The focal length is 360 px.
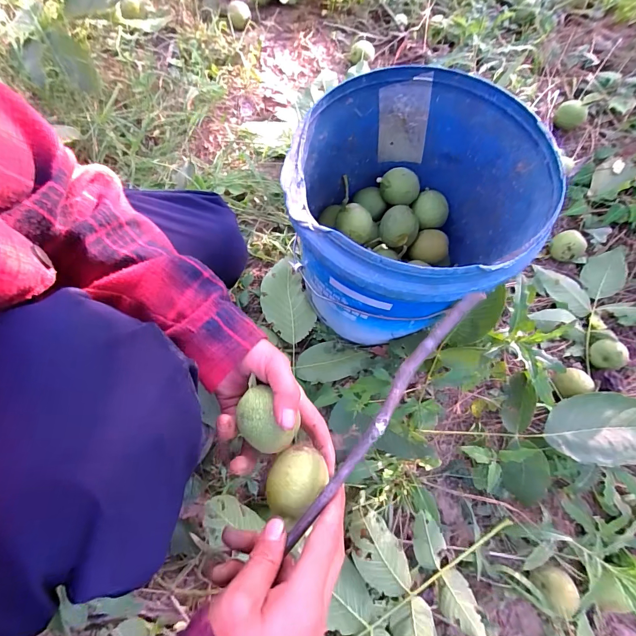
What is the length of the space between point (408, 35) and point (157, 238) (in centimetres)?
83.6

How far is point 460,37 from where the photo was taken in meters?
0.772

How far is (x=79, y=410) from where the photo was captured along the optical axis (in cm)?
14.1

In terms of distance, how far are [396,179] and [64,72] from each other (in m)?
0.584

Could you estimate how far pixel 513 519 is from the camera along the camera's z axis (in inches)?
17.78

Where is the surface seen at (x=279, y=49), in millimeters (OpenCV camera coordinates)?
(-85, -593, 805)

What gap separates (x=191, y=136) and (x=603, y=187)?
739 millimetres

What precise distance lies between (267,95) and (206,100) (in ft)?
0.436

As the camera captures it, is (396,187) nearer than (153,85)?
Yes

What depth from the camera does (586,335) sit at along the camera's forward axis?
1.855 feet

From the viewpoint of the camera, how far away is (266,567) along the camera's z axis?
0.684 ft

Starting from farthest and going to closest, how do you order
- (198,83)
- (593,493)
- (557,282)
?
1. (198,83)
2. (557,282)
3. (593,493)

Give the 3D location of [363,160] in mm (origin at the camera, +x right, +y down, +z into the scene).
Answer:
(62, -215, 496)

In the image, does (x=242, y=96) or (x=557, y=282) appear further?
(x=242, y=96)

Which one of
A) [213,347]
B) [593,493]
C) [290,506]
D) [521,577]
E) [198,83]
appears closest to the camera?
[290,506]

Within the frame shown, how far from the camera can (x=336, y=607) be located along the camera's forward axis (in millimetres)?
424

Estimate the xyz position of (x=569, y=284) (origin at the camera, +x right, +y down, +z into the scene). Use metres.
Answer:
(0.411, -0.055, 0.595)

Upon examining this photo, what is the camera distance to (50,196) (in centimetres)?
23.0

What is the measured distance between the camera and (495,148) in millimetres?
426

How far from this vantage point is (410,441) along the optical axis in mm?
480

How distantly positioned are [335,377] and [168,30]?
798mm

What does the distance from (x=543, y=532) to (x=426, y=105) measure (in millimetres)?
528

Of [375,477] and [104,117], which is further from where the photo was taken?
[104,117]
